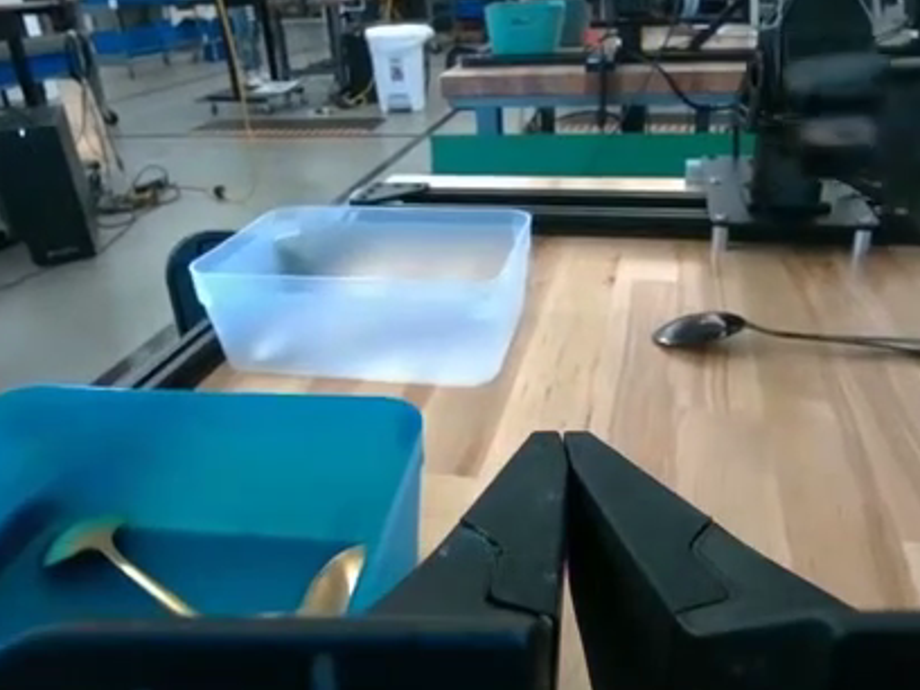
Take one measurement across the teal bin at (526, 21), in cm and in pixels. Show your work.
True span ≈ 16.8 cm
Edges: (488, 27), (560, 27)
Apparent span = 560 − 488 = 72 px
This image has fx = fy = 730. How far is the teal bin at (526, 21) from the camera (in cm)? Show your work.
Depth = focal length × true span ÷ apparent span = 730 × 16.8 ÷ 72 = 170.3 cm
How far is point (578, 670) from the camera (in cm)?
25.0
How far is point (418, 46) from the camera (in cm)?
499.9
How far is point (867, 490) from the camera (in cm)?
32.4
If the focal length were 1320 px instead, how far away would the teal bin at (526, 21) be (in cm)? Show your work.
Depth = focal length × true span ÷ apparent span = 1320 × 16.8 ÷ 72 = 308.0 cm
